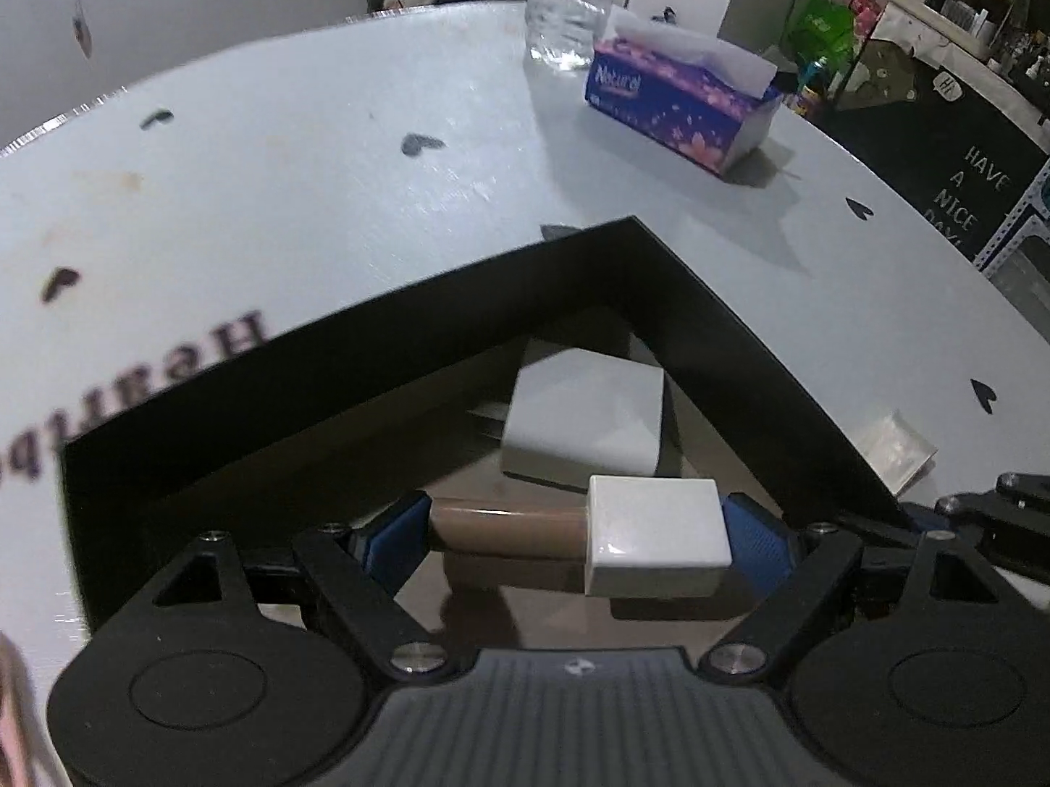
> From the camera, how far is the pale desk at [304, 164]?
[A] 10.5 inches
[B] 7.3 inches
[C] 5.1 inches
[A]
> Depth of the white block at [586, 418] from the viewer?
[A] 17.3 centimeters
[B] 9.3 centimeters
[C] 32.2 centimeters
[A]
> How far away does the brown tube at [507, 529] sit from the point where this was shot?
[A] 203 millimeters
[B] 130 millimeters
[B]
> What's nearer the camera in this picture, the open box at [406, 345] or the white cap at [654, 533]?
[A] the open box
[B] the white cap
[B]
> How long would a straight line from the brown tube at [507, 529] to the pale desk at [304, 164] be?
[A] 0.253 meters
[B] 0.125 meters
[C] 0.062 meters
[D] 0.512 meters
[A]
